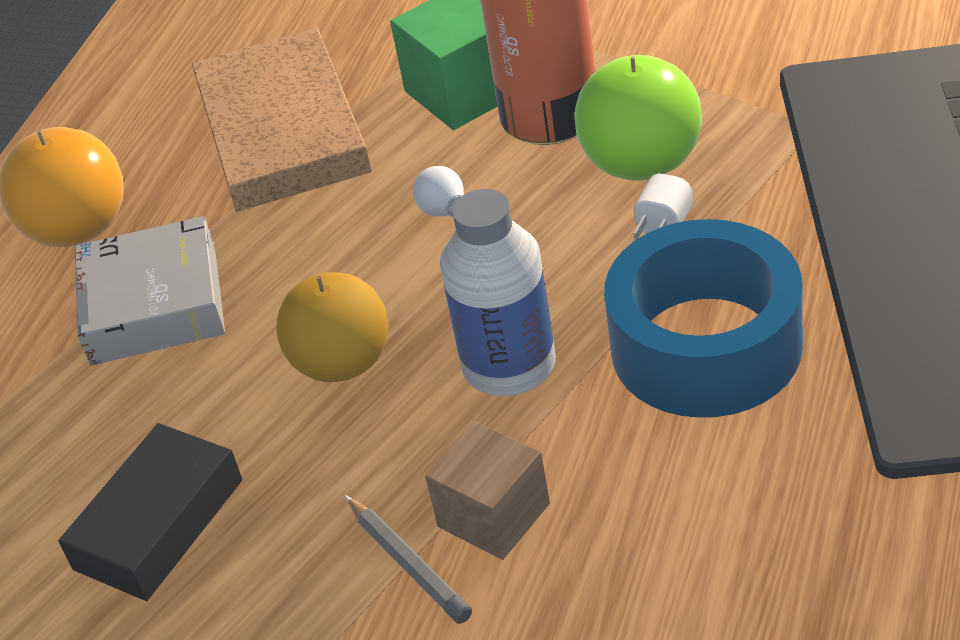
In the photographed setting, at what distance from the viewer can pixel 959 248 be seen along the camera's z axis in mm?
976

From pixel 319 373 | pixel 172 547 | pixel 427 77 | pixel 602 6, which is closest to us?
pixel 172 547

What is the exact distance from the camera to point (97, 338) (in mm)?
1008

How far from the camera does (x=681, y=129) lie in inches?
40.55

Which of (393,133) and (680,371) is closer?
(680,371)

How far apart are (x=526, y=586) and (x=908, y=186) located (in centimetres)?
35.0

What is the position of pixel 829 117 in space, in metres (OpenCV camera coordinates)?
(0.219, -0.127, 1.073)

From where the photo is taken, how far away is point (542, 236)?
104.9cm

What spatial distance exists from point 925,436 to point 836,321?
0.345 ft

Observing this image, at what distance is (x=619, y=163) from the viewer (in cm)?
103.8

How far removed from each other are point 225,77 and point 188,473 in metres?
0.359

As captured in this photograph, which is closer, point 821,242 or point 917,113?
point 821,242

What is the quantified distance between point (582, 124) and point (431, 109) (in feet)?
0.465

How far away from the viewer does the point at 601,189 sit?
1072 mm

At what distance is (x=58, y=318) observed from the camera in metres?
1.057

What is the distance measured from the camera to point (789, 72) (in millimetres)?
1110

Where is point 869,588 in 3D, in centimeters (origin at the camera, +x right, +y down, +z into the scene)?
(19.0, 13.1, 83.7)
